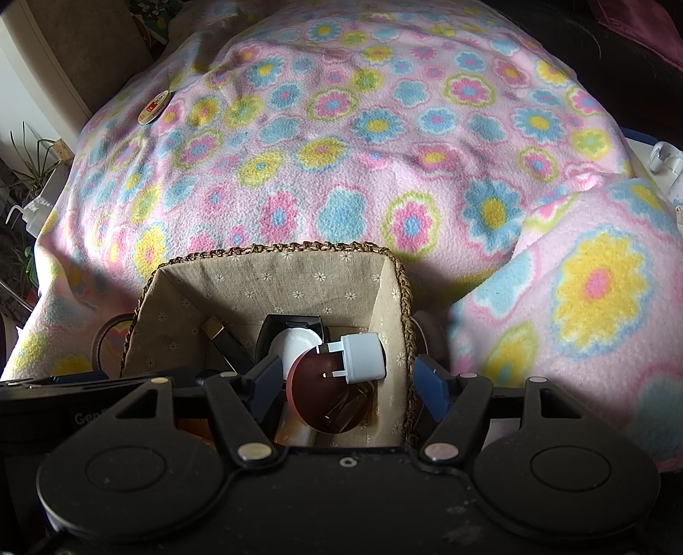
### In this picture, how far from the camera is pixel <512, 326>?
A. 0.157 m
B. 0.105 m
A.

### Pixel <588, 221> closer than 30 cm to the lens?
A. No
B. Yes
B.

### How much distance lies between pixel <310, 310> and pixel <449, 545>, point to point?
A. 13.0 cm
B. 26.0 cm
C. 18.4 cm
B.

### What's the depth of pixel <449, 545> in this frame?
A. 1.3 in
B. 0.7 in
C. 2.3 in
A.

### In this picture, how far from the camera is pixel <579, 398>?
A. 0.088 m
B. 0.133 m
A.

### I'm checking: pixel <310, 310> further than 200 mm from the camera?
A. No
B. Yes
B.

